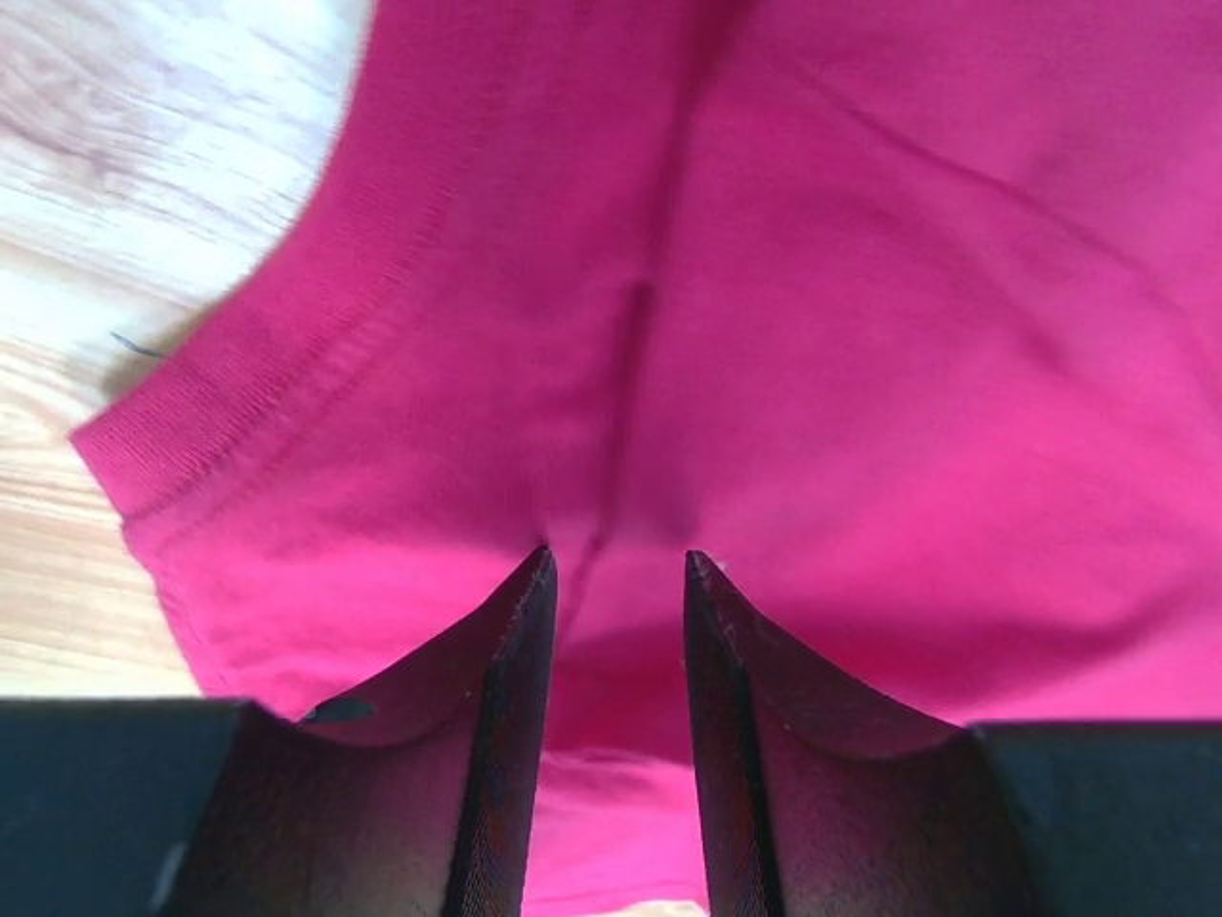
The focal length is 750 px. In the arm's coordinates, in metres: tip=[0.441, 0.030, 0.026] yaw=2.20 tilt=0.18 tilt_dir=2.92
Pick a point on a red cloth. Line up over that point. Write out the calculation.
Red cloth: pixel (829, 295)
Going straight down, the gripper lands at: (614, 542)
Gap right in the picture ≈ 0.035 m
Gap up in the picture ≈ 0.054 m
Picture right, in the arm's axes = (cos(yaw), sin(yaw)) = (cos(2.20), sin(2.20)) = (-0.589, 0.808)
Picture up, in the arm's axes = (-sin(yaw), cos(yaw)) = (-0.808, -0.589)
Move = gap right × picture right + gap up × picture up = 0.035 × (-0.589, 0.808) + 0.054 × (-0.808, -0.589) = (-0.064, -0.004) m
New position = tip + move = (0.441, 0.030) + (-0.064, -0.004) = (0.377, 0.026) m
Length of the move = √((-0.064)² + (-0.004)²) = 0.064 m
Lined up already (within 0.02 m)? 0.064 ≥ 0.02, so no
